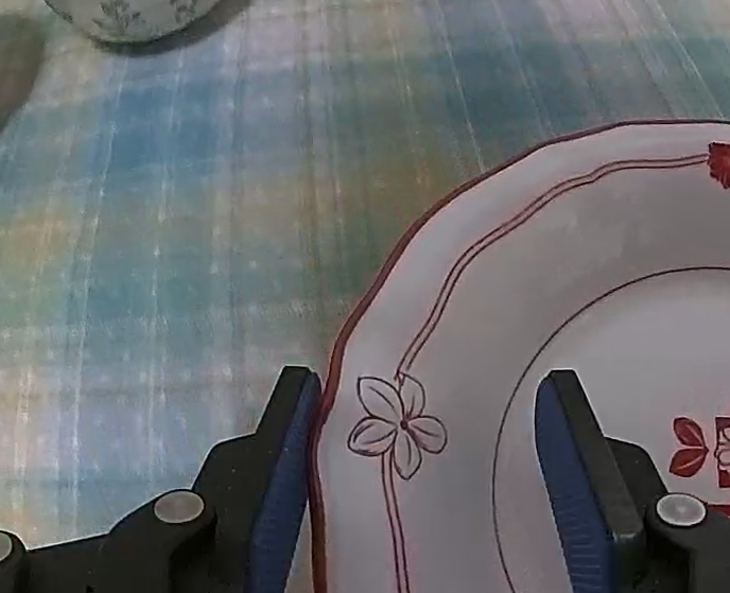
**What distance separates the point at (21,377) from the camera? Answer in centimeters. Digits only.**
23.2

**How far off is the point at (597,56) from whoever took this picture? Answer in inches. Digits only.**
11.3

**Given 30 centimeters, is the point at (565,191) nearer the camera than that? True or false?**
true

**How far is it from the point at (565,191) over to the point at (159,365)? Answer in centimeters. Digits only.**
15.8

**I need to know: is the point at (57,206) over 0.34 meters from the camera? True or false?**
false

